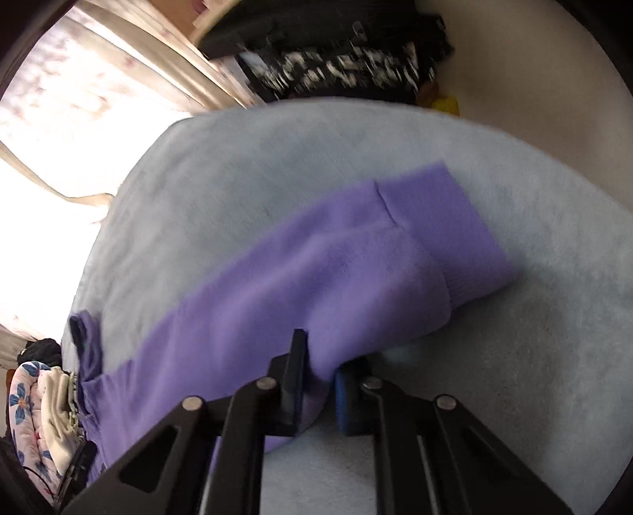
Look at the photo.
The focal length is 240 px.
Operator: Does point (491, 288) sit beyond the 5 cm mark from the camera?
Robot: Yes.
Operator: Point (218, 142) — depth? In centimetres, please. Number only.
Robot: 32.0
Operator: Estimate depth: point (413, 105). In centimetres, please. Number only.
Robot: 46.4
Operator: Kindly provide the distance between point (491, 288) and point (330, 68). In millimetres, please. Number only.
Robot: 552
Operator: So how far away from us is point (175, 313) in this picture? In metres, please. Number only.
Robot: 0.198
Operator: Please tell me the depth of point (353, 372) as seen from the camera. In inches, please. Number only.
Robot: 3.5
